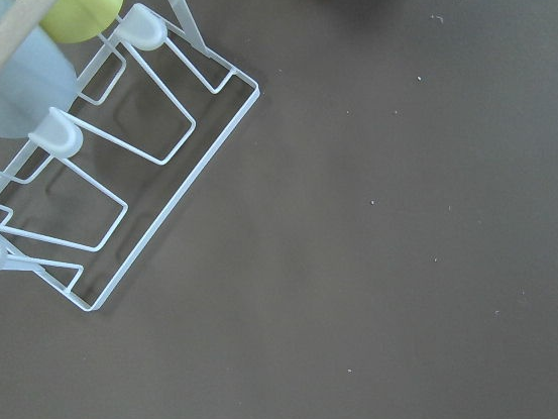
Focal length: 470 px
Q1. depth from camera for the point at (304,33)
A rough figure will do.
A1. 40 centimetres

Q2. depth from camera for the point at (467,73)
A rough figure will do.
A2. 39 centimetres

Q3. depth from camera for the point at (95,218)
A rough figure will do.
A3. 39 centimetres

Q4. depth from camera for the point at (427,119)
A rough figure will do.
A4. 39 centimetres

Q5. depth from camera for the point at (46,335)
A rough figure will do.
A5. 38 centimetres

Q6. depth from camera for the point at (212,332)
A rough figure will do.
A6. 37 centimetres

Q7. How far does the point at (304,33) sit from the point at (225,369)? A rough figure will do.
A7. 28 centimetres

